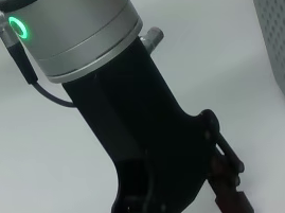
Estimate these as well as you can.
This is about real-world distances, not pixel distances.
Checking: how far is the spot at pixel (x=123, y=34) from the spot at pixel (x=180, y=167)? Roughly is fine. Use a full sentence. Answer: Going straight from the spot at pixel (x=123, y=34) to the spot at pixel (x=180, y=167) covers 8 centimetres.
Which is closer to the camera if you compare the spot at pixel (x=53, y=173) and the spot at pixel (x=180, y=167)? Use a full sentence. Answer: Looking at the spot at pixel (x=53, y=173) and the spot at pixel (x=180, y=167), the camera sits closer to the spot at pixel (x=180, y=167).
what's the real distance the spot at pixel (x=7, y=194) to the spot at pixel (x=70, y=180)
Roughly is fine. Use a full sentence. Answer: The direct distance between the spot at pixel (x=7, y=194) and the spot at pixel (x=70, y=180) works out to 6 centimetres.
